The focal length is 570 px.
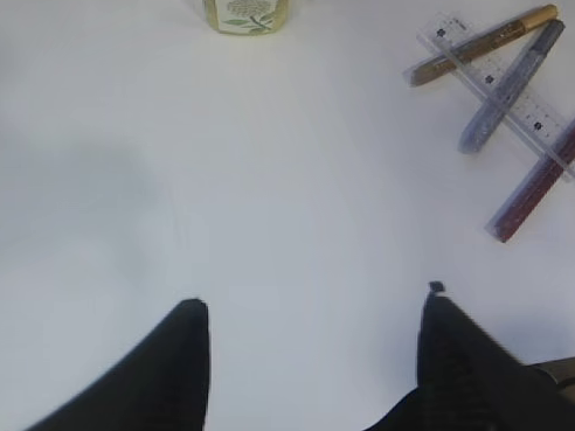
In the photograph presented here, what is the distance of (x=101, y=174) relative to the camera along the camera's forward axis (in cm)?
40.3

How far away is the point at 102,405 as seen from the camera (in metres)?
0.081

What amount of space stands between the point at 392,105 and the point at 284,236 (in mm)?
128

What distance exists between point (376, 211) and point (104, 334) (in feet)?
0.674

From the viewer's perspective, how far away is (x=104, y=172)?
40.4cm

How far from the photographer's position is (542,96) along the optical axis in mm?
440

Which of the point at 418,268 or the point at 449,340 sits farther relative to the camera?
the point at 418,268

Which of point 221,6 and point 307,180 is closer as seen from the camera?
point 221,6

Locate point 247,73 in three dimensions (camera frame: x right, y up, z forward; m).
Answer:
(-0.030, 0.105, 0.421)

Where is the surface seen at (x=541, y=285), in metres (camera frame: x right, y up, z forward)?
(0.188, -0.052, 0.424)

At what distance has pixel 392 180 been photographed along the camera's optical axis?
1.385 ft

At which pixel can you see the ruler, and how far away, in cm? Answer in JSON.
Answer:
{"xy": [530, 112], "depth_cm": 43.7}

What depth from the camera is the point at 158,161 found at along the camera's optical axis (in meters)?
0.408

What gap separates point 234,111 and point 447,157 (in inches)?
6.39

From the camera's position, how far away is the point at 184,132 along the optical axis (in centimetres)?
41.2

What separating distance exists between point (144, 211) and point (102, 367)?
4.15 inches

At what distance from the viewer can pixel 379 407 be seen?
0.405 m

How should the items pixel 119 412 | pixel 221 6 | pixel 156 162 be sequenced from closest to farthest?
1. pixel 119 412
2. pixel 221 6
3. pixel 156 162
